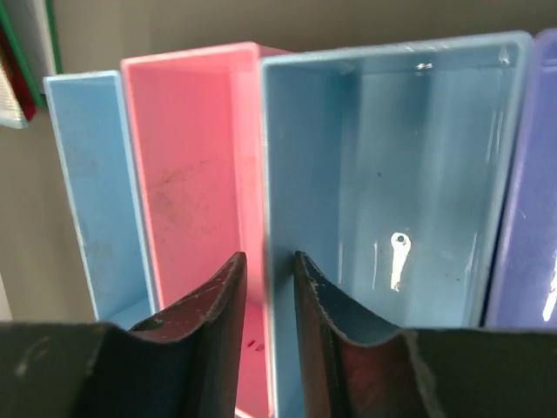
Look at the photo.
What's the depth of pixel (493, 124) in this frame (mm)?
The camera is 137 millimeters from pixel (493, 124).

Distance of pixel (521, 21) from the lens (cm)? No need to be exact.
It's roughly 13 centimeters from the lens.

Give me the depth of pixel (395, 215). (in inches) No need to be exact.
Depth: 7 inches.

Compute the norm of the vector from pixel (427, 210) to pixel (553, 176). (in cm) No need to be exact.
About 5 centimeters apart.

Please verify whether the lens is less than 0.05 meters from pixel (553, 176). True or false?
False.

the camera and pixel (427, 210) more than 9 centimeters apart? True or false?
True.

